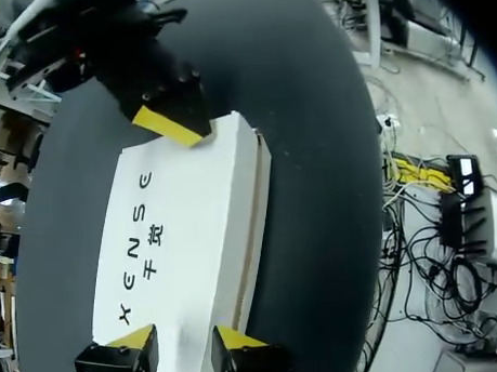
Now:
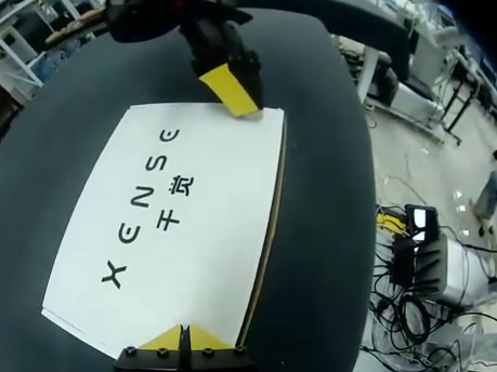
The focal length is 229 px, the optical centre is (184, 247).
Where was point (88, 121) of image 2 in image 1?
[99, 157]
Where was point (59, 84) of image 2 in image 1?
[68, 115]
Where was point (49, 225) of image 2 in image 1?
[89, 261]
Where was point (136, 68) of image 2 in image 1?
hidden
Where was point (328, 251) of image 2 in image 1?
[322, 274]
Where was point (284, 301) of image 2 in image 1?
[277, 324]
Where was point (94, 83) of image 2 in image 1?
[97, 112]
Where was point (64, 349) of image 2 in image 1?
hidden
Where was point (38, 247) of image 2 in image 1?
[84, 280]
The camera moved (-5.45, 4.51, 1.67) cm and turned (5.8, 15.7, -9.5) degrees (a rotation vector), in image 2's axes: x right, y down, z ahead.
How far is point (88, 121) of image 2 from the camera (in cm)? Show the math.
Match in image 1: (99, 157)
Lens distortion: too large to triangulate
Estimated depth ≈ 27.2 cm
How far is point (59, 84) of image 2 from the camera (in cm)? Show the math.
Match in image 1: (68, 115)
Lens distortion: too large to triangulate
Estimated depth ≈ 37.8 cm
